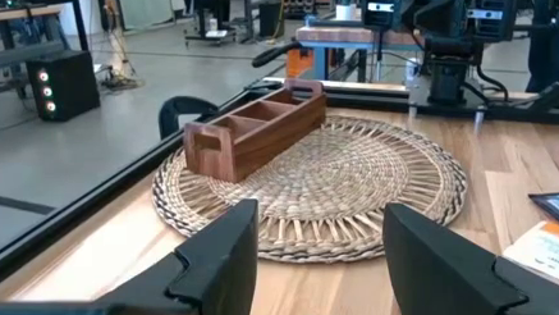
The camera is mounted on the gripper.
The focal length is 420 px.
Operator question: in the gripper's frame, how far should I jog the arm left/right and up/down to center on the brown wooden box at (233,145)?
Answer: left 7.8 centimeters; down 9.9 centimeters
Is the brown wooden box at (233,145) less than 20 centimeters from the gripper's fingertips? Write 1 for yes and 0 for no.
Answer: 0
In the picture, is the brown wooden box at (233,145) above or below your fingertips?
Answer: above
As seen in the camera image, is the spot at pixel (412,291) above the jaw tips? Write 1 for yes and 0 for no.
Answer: 0
